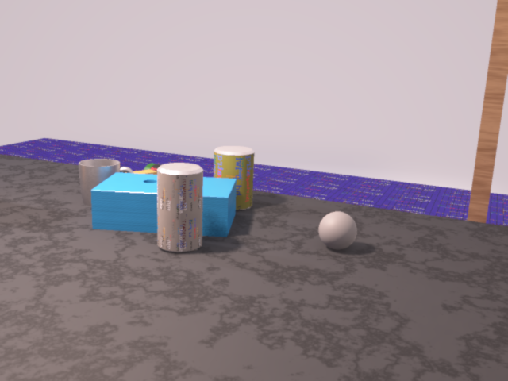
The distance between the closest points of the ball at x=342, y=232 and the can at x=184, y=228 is 18 centimetres.
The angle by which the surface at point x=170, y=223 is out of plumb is 0 degrees.
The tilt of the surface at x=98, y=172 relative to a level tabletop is 90 degrees.
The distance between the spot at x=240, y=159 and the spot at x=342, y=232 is 26 centimetres.
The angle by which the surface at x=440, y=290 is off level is 0 degrees.
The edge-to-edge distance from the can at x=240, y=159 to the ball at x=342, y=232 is 20 centimetres.
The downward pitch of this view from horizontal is 14 degrees.
